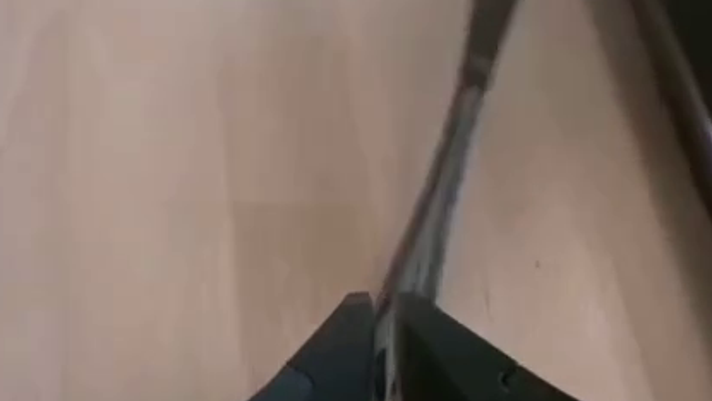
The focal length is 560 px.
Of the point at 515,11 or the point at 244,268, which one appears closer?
the point at 244,268

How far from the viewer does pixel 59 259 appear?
13.9cm

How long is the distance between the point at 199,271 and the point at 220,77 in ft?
0.225

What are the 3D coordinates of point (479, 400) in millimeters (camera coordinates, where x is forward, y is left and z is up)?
(65, -15, -24)

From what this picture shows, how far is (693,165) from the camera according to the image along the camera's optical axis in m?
0.249

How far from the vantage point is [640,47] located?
0.272 metres

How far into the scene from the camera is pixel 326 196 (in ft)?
0.582

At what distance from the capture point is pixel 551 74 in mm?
243

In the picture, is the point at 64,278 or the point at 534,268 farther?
the point at 534,268

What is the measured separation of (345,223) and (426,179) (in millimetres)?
37

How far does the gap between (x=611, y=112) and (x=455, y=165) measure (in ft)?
0.292

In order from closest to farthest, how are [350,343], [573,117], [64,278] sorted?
[350,343], [64,278], [573,117]

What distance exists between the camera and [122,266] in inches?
5.67

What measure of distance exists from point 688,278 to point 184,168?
0.194 m

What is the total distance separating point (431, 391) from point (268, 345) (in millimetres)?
79

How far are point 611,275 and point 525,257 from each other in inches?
1.49

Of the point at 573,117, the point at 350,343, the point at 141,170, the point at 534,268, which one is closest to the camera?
the point at 350,343

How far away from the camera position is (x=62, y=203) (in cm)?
14.6

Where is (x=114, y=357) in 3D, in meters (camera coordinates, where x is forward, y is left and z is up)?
(0.133, 0.060, -0.039)

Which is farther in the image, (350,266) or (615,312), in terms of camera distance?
(615,312)

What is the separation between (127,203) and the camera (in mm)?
153

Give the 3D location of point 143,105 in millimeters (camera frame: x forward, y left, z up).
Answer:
(170, 65, 29)

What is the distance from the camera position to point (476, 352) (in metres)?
0.078
